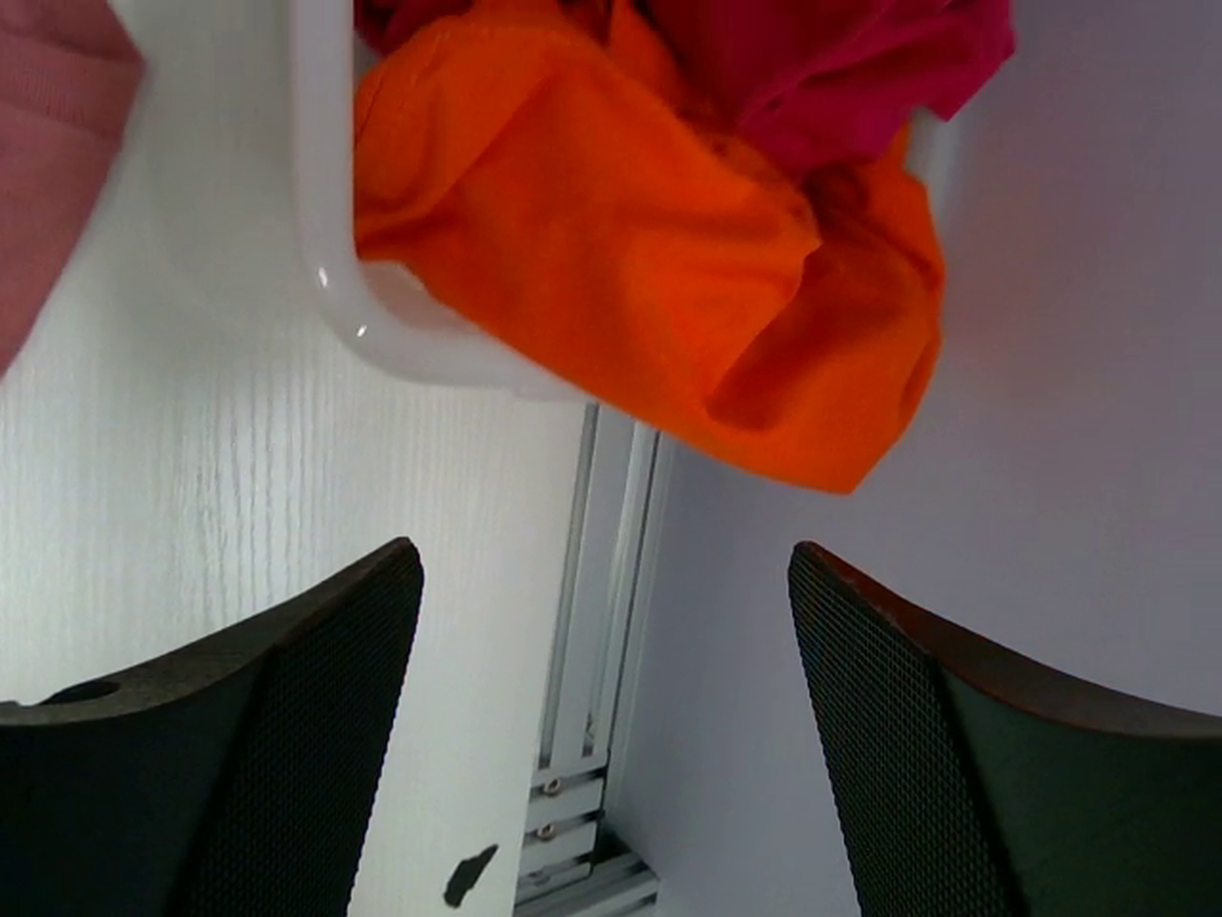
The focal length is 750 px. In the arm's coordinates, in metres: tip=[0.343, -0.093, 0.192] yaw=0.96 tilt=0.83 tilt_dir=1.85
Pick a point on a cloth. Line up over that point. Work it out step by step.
Cloth: pixel (600, 228)
Going straight down, the gripper lands at: (343, 404)
Offset right in the picture ≈ 0.036 m
Offset up in the picture ≈ 0.063 m
Picture right, in the arm's axes = (cos(yaw), sin(yaw)) = (cos(0.96), sin(0.96)) = (0.574, 0.819)
Picture up, in the arm's axes = (-sin(yaw), cos(yaw)) = (-0.819, 0.574)
Move = offset right × picture right + offset up × picture up = 0.036 × (0.574, 0.819) + 0.063 × (-0.819, 0.574) = (-0.031, 0.066) m
Target = tip + move = (0.343, -0.093) + (-0.031, 0.066) = (0.312, -0.027) m
Length of the move = √((-0.031)² + 0.066²) = 0.073 m
Already lined up (within 0.02 m)? 0.073 ≥ 0.02, so no
